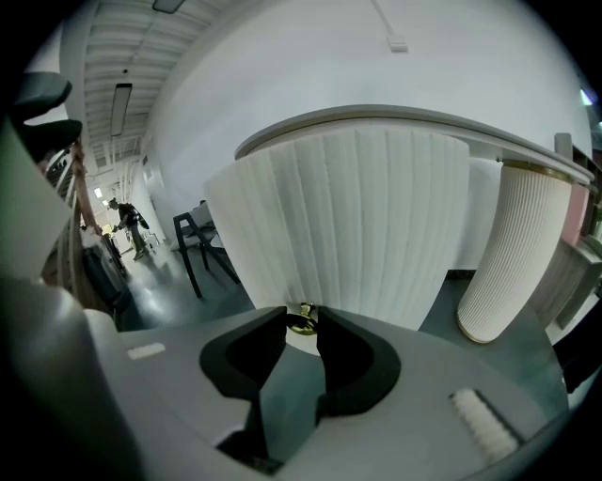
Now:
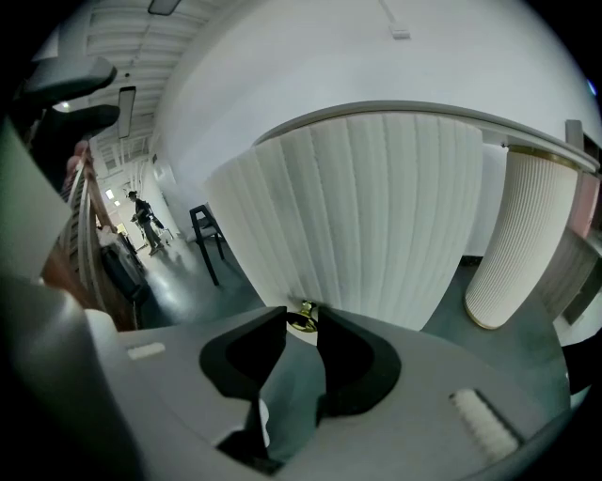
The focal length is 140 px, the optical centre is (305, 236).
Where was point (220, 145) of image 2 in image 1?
[211, 150]
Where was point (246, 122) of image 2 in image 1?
[238, 129]
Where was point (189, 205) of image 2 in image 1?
[174, 211]
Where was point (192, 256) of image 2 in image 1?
[177, 263]
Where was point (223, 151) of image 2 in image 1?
[213, 157]
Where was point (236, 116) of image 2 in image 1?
[228, 121]
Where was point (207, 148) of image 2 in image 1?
[197, 153]
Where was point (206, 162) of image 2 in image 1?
[195, 168]
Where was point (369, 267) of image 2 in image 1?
moved
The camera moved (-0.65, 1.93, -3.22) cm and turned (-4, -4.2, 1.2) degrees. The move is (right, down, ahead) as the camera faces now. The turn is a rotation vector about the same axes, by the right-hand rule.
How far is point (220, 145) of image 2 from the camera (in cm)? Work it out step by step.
Same point in image 1: (211, 150)
Lens distortion: too large to triangulate
Depth by eye ≈ 100.2 cm
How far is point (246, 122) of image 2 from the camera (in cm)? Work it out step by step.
Same point in image 1: (238, 129)
Lens distortion: too large to triangulate
Depth by eye ≈ 80.4 cm
